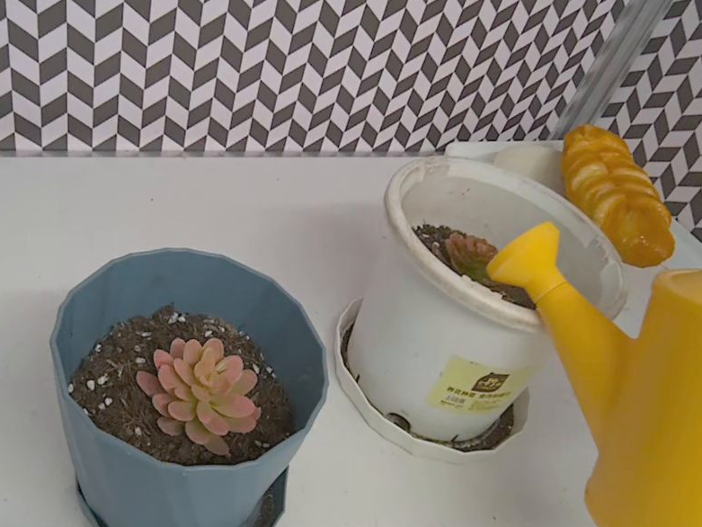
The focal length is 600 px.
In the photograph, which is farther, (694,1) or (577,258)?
(694,1)

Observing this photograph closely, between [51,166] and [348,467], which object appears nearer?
[348,467]

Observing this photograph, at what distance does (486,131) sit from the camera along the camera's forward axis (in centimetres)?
90.8

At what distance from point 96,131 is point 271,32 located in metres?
0.205

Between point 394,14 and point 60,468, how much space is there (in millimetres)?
568

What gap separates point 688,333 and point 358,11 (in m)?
0.488

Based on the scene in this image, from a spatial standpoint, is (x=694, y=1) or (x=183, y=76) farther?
(x=694, y=1)

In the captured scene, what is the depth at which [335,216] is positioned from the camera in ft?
2.202

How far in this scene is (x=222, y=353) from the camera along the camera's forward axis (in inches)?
13.10

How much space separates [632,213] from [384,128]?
0.284 meters

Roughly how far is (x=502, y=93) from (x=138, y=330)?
0.664 metres

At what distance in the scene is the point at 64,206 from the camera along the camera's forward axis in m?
0.528

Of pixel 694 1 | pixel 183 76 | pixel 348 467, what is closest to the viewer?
pixel 348 467

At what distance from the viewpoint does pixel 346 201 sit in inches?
27.49

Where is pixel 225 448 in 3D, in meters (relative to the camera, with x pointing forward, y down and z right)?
(0.306, 0.092, -0.066)

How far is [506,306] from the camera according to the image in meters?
0.404

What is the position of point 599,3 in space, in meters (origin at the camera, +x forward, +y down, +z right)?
(0.862, -0.289, 0.281)

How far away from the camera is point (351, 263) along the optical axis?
2.035 ft

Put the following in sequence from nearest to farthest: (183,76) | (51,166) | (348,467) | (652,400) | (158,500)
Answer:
(158,500) → (652,400) → (348,467) → (51,166) → (183,76)

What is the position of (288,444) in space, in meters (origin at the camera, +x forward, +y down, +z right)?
(0.288, 0.083, -0.031)

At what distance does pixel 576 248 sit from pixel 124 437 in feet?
1.118

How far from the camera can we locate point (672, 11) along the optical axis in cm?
88.7

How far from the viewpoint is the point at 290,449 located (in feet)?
0.981
